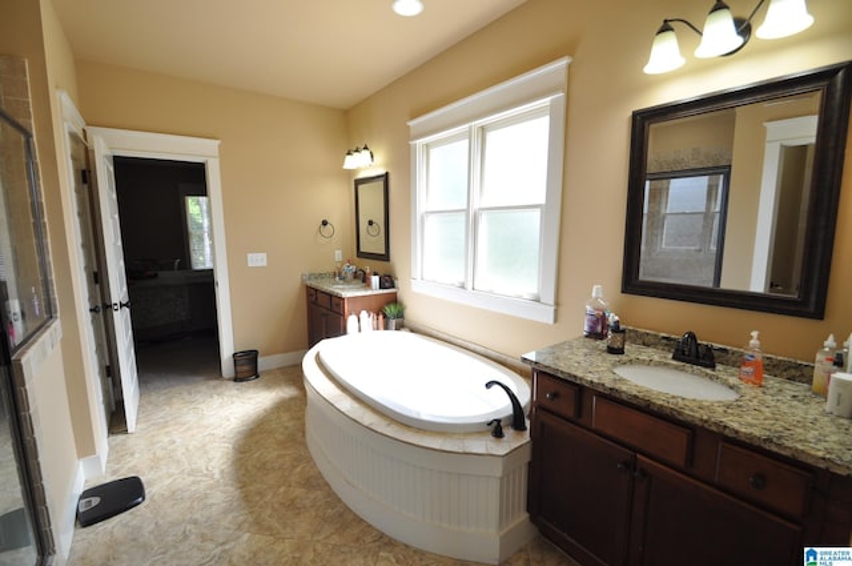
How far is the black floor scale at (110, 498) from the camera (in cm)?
211.1
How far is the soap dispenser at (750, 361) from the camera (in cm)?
139.0
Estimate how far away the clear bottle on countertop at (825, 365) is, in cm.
126.5
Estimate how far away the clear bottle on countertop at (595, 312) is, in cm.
192.2
